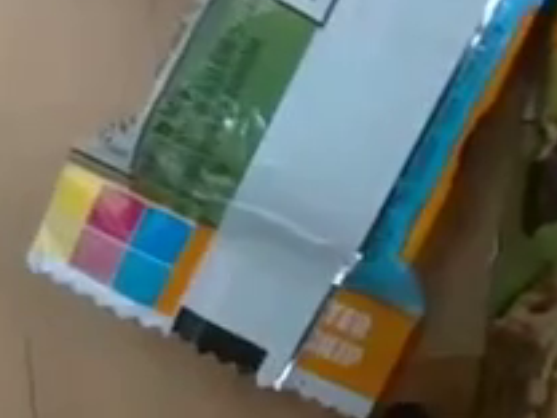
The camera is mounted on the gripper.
Looking at this photo, what's the depth of the spot at 105,237, in mm?
104
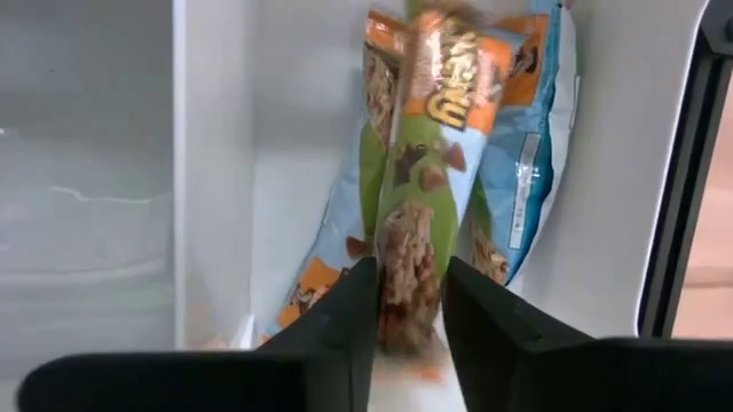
Looking at this photo, what's the depth of the green-orange bar near 415,196, in mm?
95
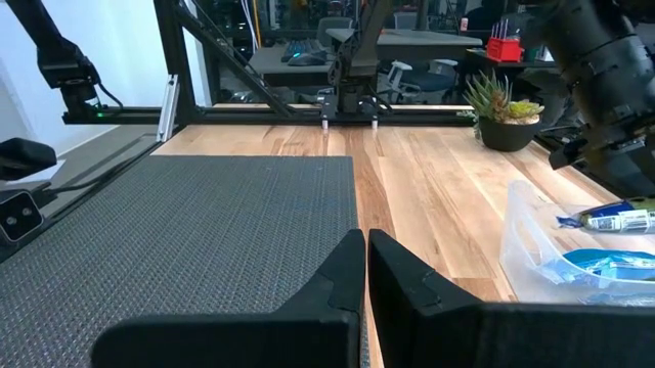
Looking at this photo, what's the depth of the spot at 13,296, in mm?
287
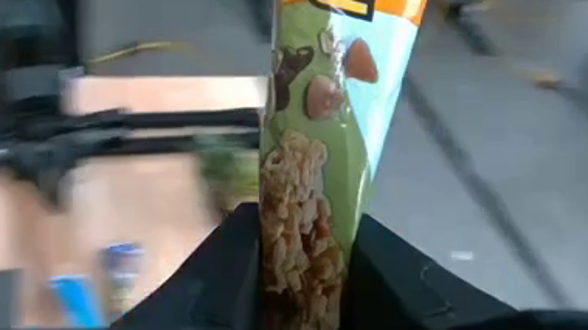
Looking at this photo, what's the depth of the spot at 377,327, in mm?
73
